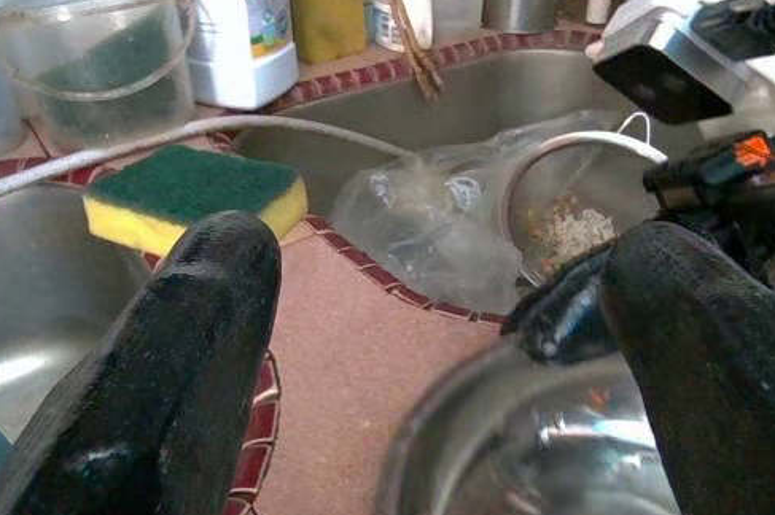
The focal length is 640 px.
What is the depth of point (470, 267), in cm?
48.9
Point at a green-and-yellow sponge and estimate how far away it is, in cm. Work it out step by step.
Pixel: (142, 207)
Opposite edges: (85, 214), (299, 179)
Size in pixels = √((299 − 85)² + (214 − 179)²) = 217 px
Actual size ≈ 11.0 cm
Distance = focal length × actual size / size in pixels = 640 × 11.0 / 217 = 32.4 cm
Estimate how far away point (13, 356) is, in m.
0.437
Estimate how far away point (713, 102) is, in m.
0.210
